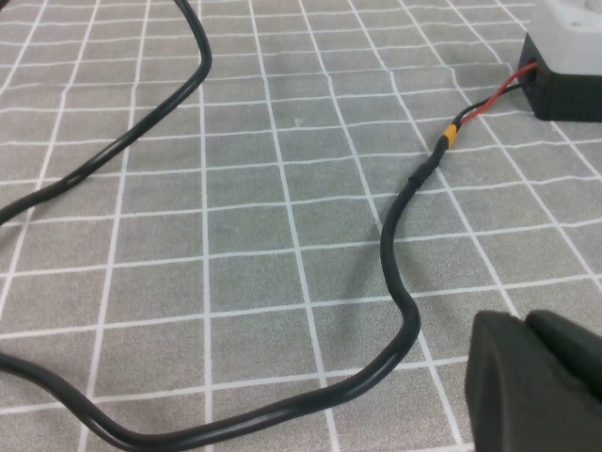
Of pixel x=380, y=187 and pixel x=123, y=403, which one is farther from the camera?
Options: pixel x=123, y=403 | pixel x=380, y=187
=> pixel x=380, y=187
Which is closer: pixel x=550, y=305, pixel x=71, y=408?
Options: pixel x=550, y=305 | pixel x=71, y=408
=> pixel x=71, y=408
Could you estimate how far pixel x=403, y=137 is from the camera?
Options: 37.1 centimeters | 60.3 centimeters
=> 37.1 centimeters
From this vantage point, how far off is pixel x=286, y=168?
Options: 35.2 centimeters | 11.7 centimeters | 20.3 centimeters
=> 35.2 centimeters
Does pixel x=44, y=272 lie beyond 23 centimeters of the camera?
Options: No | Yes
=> Yes
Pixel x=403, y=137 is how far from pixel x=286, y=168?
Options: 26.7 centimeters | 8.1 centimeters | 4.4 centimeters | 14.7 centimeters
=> 8.1 centimeters
